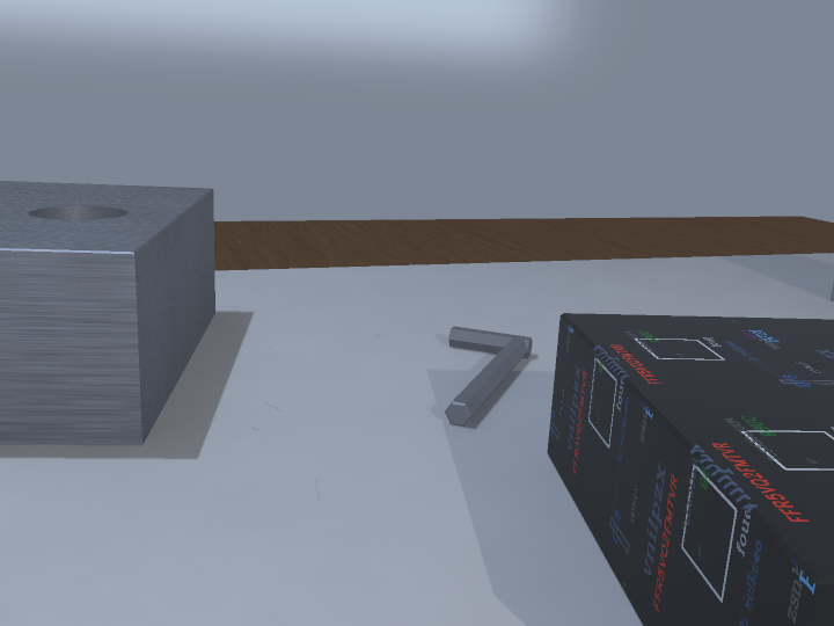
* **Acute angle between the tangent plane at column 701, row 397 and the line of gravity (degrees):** 90°
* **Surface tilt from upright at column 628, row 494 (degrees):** 0°
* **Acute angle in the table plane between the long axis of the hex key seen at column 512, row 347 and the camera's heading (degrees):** 20°
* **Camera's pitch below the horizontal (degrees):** 15°
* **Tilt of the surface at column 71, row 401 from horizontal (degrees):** 90°
